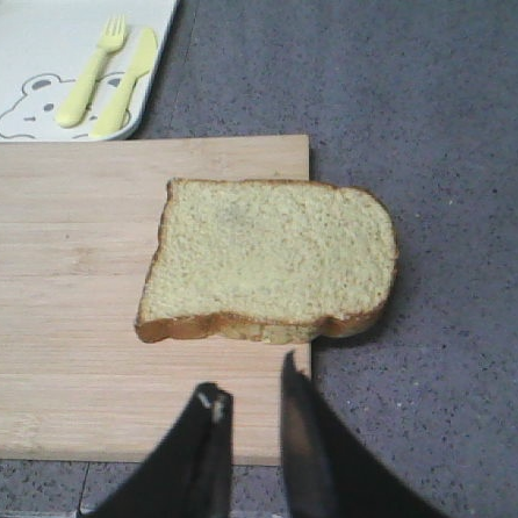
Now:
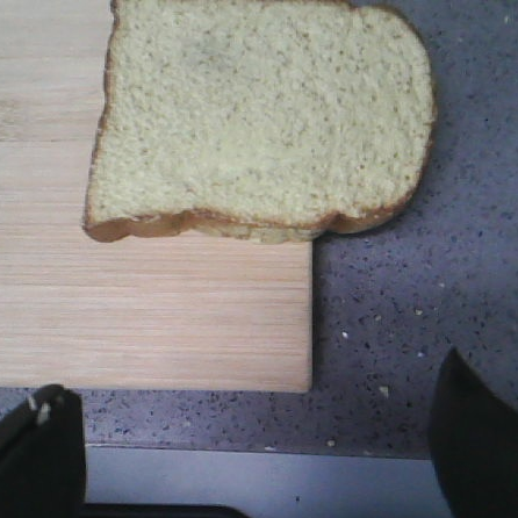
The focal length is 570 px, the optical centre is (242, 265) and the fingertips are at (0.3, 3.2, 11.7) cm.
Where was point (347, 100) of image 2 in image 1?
[333, 243]
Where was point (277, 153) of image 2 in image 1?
[282, 276]
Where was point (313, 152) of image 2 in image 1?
[308, 276]
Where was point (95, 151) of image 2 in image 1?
[149, 275]
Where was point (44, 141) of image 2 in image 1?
[109, 274]
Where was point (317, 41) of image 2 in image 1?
[311, 208]
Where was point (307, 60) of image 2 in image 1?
[303, 219]
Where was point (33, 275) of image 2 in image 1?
[90, 367]
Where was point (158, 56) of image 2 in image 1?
[198, 216]
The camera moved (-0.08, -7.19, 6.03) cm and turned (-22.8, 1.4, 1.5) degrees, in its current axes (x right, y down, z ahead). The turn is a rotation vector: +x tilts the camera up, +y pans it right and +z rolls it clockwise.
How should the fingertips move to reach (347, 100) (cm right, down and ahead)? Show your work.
In image 1: (333, 243)
Lens distortion: small
Without the rotation = (333, 243) rotated by (22.8, -1.4, -1.5) degrees = (323, -3)
Disparity in y = -3 - 100 = -103 px
Pixels from centre = -3 - 265 = -268 px
Depth = (focal length × move down - pixels from centre × move ahead) / disparity = (570 × (-7.19) - (-268) × 6.03) / (-103) = (-4098.3 - (-1616.04)) / (-103) = -2482.26 / (-103) = 24.1 cm
Right of the camera = (x - centre x) × depth / focal length = (347 - 242) × 24.1 / 570 = 4.4 cm
Down from the camera = (y - centre y) × depth / focal length = (100 - 265) × 24.1 / 570 = -7.0 cm
From the fingertips = (right, down, depth) - fingertips = (4.4, -7.0, 24.1) - (0.3, 3.2, 11.7) = (4.1, -10.2, 12.4) cm
Would closing now pinch that exact spot? no
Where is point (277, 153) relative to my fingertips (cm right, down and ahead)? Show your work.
In image 1: (282, 276)
Lens distortion: small
Without the rotation = (282, 276) rotated by (22.8, -1.4, -1.5) degrees = (267, 37)
Disparity in y = 37 - 153 = -116 px
Pixels from centre = 37 - 265 = -228 px
Depth = (focal length × move down - pixels from centre × move ahead) / disparity = (570 × (-7.19) - (-228) × 6.03) / (-116) = (-4098.3 - (-1374.84)) / (-116) = -2723.46 / (-116) = 23.5 cm
Right of the camera = (x - centre x) × depth / focal length = (277 - 242) × 23.5 / 570 = 1.4 cm
Down from the camera = (y - centre y) × depth / focal length = (153 - 265) × 23.5 / 570 = -4.6 cm
From the fingertips = (right, down, depth) - fingertips = (1.4, -4.6, 23.5) - (0.3, 3.2, 11.7) = (1.1, -7.8, 11.8) cm
Would closing now pinch that exact spot? no
